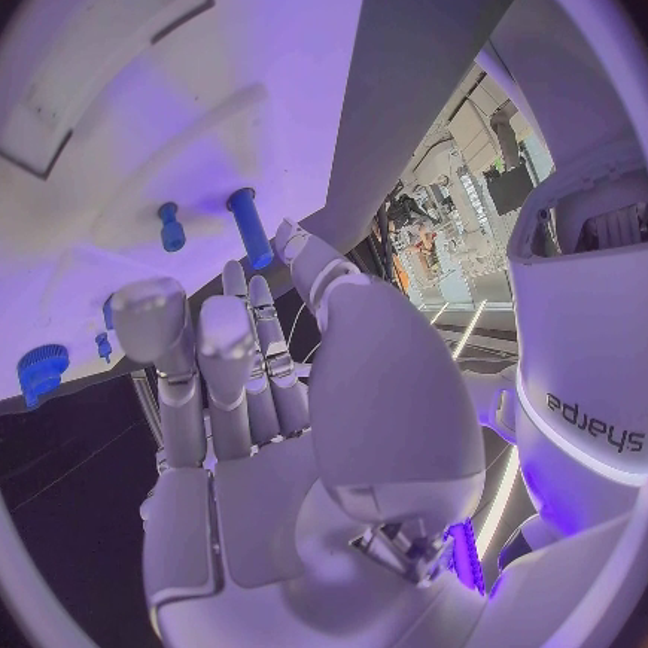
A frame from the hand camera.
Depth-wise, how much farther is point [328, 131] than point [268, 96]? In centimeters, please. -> Taking point [268, 96] as the reference, point [328, 131] is farther away by 4.7 centimetres.
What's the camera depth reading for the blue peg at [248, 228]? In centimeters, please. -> From where the picture was taken, the blue peg at [248, 228] is about 11.7 centimetres away.
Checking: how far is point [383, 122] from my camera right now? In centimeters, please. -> Relative to the camera, point [383, 122] sits at a depth of 13.6 centimetres.
